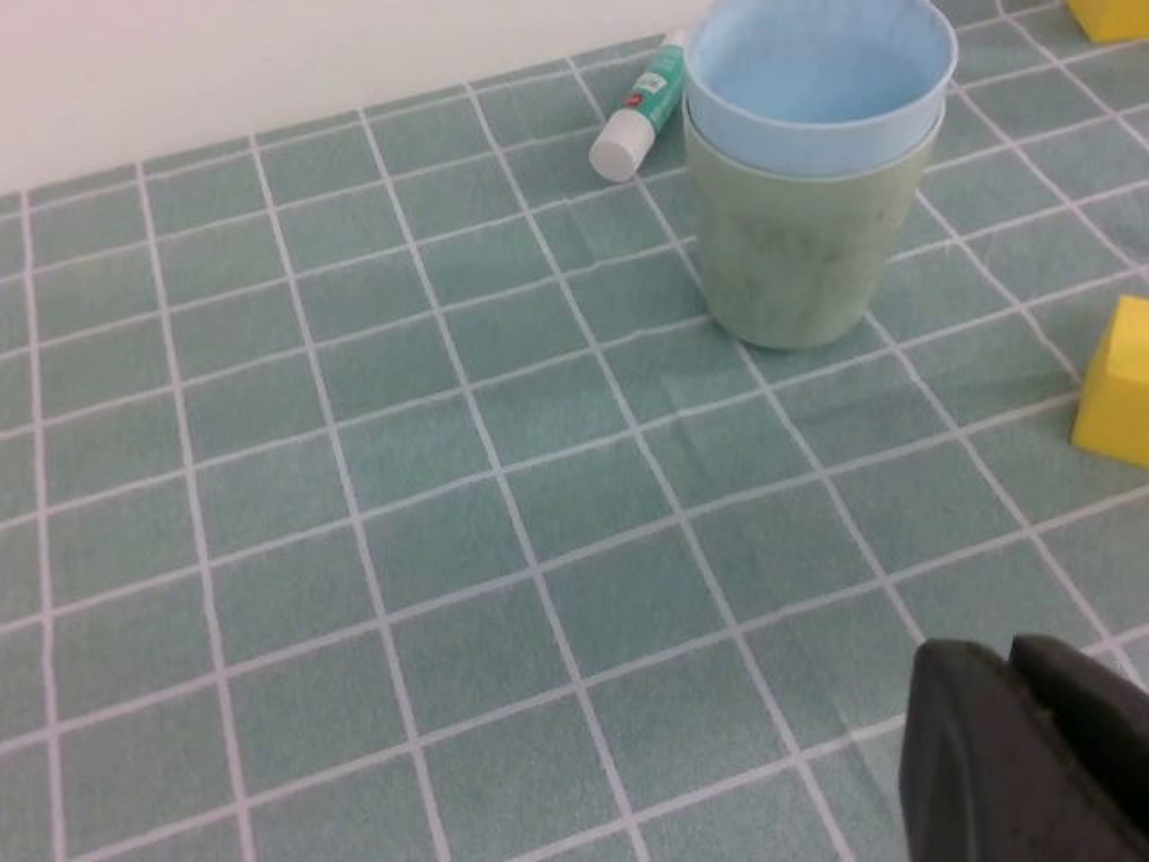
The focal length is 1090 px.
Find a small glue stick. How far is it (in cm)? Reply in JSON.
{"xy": [632, 130], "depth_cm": 44.7}
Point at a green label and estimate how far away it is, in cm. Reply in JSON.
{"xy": [656, 94], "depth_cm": 46.2}
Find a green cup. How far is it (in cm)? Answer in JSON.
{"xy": [796, 250], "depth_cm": 33.7}
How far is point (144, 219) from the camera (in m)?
0.457
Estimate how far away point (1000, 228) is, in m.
0.421
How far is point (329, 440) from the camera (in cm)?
37.6
